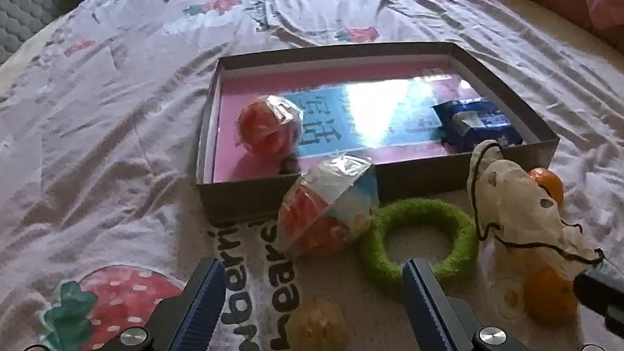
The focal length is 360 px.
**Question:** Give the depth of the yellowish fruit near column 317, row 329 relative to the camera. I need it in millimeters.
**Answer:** About 169 mm

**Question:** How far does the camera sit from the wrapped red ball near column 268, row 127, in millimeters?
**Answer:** About 261 mm

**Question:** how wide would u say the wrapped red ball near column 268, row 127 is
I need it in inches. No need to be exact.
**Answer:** About 2 in

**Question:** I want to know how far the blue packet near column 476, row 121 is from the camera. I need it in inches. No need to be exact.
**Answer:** About 12 in

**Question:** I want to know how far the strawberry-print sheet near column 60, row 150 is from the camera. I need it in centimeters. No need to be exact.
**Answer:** About 31 cm

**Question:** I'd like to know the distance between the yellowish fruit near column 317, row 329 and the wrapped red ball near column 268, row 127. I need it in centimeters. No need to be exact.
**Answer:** About 15 cm

